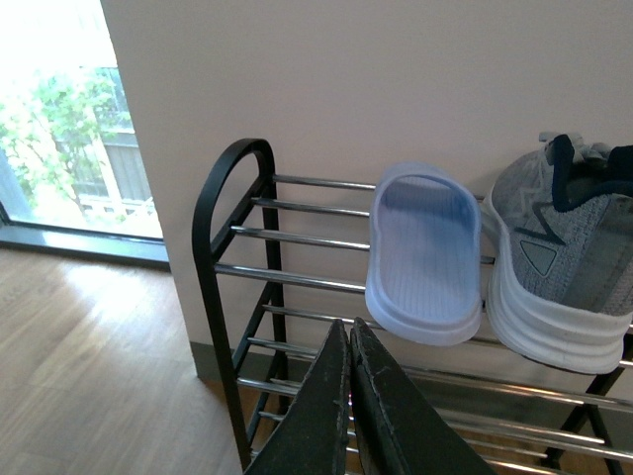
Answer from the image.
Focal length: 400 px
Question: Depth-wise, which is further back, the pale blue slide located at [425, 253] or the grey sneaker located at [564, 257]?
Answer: The pale blue slide.

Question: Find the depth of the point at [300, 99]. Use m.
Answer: 0.455 meters.

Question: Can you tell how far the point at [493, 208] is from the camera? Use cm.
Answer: 35.7 centimeters.

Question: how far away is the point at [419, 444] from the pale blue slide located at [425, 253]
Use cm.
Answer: 27.6 centimeters.

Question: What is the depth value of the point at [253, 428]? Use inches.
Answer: 22.4 inches.

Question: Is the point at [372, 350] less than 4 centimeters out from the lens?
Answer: No.

